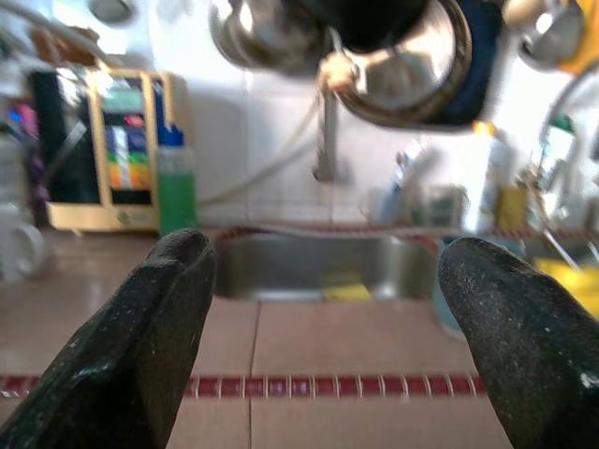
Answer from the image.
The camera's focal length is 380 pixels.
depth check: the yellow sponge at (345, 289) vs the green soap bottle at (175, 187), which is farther the yellow sponge
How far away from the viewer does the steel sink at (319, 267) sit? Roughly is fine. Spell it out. thirty-two inches
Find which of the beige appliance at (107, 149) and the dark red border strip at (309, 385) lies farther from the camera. the beige appliance
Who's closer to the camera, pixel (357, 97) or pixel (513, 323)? pixel (513, 323)
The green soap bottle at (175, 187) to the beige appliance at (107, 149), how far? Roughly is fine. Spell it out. six inches
